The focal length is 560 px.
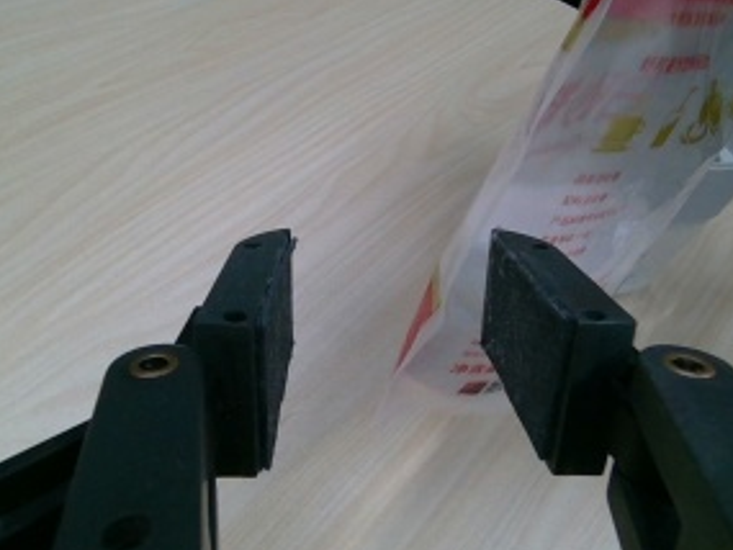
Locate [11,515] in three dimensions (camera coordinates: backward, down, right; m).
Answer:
(-0.063, 0.028, -0.041)

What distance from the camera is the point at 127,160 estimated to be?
0.325 metres

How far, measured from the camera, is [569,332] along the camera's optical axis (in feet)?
0.261

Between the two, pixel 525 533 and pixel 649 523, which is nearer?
pixel 649 523

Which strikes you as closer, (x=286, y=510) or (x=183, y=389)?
(x=183, y=389)

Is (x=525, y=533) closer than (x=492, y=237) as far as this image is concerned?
No

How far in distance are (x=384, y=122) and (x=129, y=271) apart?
20.0 centimetres

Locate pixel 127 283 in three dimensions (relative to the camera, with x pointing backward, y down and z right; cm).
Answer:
(-27.5, 0.4, -11.9)

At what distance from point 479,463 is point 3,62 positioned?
1.250 feet

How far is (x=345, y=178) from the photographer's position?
34.7 centimetres

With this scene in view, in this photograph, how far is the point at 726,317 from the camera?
0.329 metres

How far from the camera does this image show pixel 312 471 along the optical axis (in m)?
0.235

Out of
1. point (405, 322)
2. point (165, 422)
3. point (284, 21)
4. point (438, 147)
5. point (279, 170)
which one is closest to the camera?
point (165, 422)

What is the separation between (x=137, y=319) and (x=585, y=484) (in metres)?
0.221

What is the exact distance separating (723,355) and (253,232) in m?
0.270

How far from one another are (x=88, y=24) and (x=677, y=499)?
463 millimetres

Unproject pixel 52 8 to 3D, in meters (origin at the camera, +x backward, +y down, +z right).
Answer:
(-0.405, -0.196, -0.232)

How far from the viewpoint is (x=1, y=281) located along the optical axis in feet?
0.866

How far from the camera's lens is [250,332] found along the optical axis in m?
0.078

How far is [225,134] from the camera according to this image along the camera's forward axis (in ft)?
1.159

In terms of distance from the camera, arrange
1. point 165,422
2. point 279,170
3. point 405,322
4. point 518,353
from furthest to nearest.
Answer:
point 279,170 → point 405,322 → point 518,353 → point 165,422

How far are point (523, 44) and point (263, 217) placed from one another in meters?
0.307

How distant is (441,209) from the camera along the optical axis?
0.344 m
